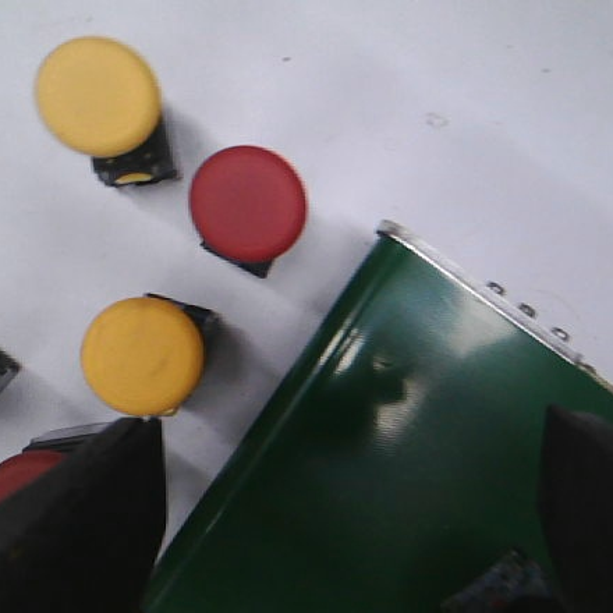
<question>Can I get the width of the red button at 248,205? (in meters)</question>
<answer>0.039 m.</answer>
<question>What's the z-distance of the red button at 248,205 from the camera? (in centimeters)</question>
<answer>22.2 cm.</answer>
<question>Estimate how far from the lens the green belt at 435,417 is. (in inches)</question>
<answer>9.1 in.</answer>
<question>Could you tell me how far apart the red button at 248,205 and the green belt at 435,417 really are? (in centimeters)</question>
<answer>9.4 cm.</answer>
